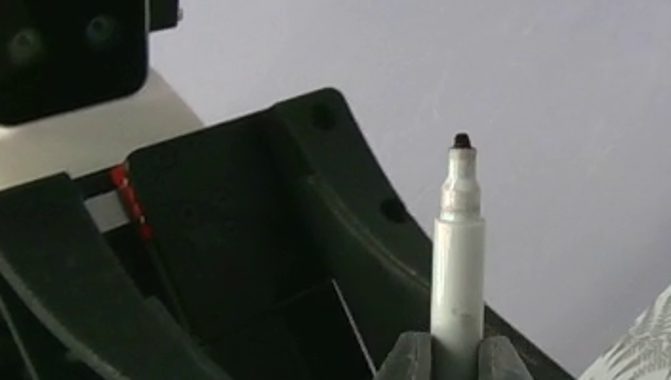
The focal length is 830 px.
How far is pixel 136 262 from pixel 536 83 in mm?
588

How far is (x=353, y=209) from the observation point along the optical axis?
21.0 centimetres

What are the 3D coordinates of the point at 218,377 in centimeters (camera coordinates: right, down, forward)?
(-2.3, 3.8, 16.8)

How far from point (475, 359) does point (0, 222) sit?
0.104m

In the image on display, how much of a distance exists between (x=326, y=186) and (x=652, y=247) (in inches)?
24.66

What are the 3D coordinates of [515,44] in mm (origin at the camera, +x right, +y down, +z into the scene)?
(161, -129, 731)

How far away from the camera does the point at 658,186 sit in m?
0.750

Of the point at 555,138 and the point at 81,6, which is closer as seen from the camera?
the point at 81,6

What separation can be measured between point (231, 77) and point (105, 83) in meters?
0.502

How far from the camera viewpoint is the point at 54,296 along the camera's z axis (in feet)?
0.574

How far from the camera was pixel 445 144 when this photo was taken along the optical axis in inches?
29.02

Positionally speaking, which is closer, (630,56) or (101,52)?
(101,52)

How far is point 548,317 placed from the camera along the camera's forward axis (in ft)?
2.494

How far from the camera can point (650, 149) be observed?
74.6cm

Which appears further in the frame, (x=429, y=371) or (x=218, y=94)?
(x=218, y=94)

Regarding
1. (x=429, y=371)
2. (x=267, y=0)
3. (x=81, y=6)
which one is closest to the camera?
(x=429, y=371)

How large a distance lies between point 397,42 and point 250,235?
53.0 centimetres

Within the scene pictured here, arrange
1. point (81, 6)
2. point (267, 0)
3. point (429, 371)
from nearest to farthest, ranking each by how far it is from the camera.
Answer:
1. point (429, 371)
2. point (81, 6)
3. point (267, 0)

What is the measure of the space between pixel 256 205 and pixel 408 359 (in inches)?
4.14

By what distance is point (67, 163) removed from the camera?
8.51 inches

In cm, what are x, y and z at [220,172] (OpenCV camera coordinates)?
(-2.9, -0.4, 22.0)

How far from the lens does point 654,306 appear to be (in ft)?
2.299

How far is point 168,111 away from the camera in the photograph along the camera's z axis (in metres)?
0.236
